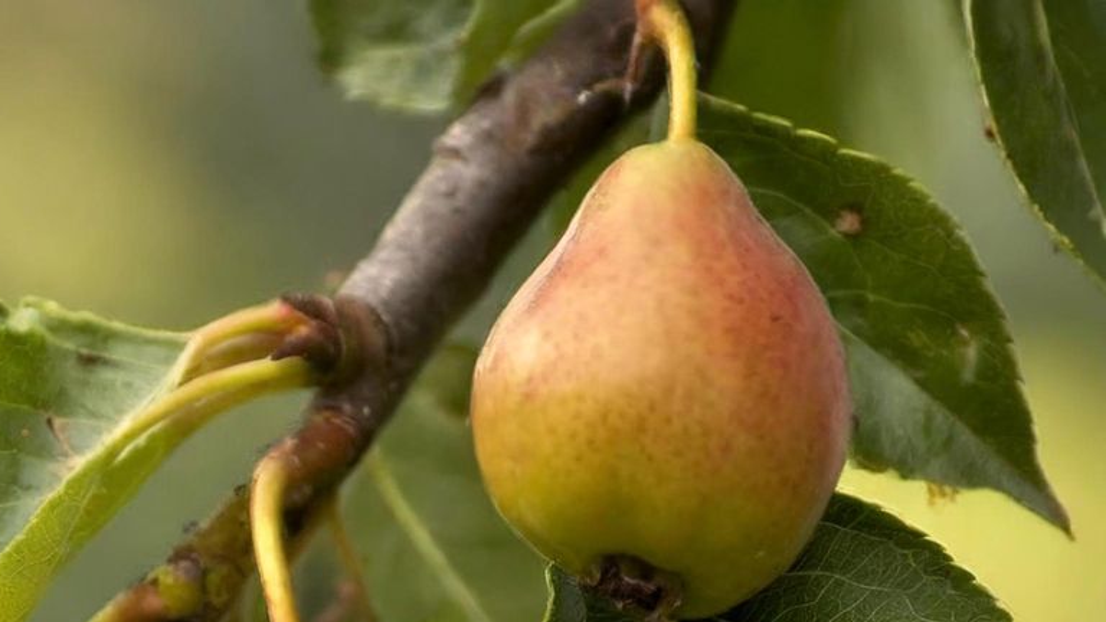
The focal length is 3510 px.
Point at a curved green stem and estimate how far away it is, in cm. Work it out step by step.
Location: (209, 396)
Endpoints: (98, 447), (306, 363)
Size in the image = √((306 − 98)² + (447 − 363)²) = 224 px
Real size ≈ 2.6 cm
Distance from the camera = focal length × real size ÷ size in the image = 3510 × 2.6 ÷ 224 = 40.7 cm
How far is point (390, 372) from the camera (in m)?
0.425
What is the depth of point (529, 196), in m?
0.453
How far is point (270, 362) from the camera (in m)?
0.412
